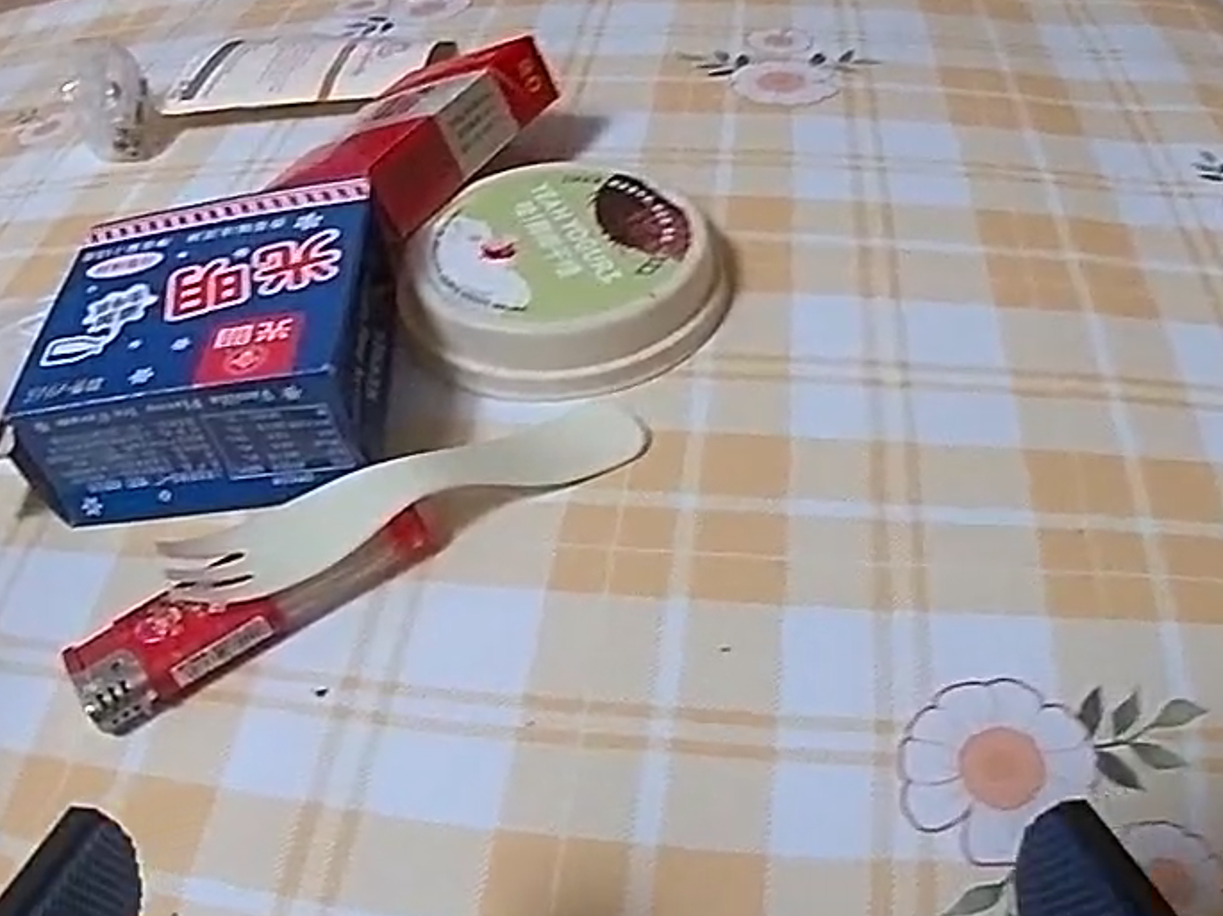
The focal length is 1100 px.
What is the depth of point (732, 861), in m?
0.183
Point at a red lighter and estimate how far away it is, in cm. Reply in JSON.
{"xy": [181, 649], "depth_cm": 21.2}
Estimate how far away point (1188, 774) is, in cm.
18.2
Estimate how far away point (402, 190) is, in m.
0.283
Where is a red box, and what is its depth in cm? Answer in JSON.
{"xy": [431, 131], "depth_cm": 29.0}
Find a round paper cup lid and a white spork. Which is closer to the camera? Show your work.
Round paper cup lid: at (574, 283), depth ≈ 26.7 cm
White spork: at (440, 479), depth ≈ 23.2 cm
Depths: 23.2 < 26.7
Answer: white spork
